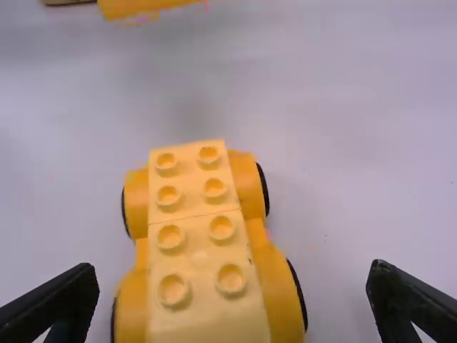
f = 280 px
Prompt: Find: distance between gripper tips and the yellow studded plastic block at (205, 296). (Unit: inches)
Response: ~0.7 inches

